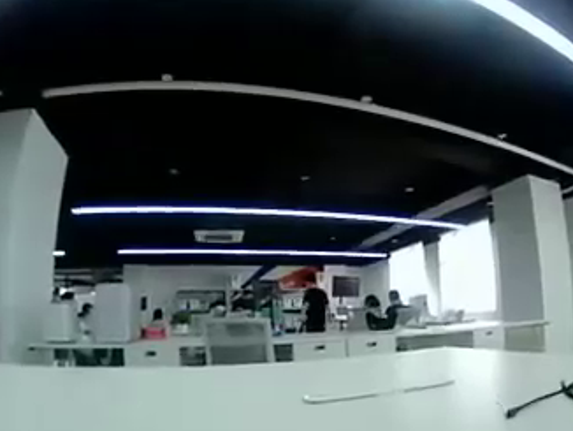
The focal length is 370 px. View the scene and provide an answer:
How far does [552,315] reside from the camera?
362.3cm

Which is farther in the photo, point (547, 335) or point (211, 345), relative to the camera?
point (547, 335)

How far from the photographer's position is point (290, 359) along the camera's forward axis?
8.350 ft

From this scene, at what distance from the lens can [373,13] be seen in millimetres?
2381

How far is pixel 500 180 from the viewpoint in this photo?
15.527 feet

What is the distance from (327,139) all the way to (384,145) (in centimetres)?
64.8

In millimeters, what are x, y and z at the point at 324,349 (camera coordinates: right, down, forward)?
(261, 970, 2578)

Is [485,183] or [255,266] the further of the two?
[255,266]

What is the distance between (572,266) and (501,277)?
1.222m

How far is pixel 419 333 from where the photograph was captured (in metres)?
2.960

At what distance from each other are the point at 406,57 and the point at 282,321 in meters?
4.587

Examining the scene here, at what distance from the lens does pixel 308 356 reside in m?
2.549

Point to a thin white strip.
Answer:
[343, 396]

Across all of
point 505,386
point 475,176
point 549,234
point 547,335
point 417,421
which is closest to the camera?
point 417,421

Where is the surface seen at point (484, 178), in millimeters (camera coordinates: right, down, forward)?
(2727, -618, 4702)

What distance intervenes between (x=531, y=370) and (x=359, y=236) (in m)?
5.805

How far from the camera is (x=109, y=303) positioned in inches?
93.46

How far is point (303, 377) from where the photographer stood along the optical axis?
836 mm
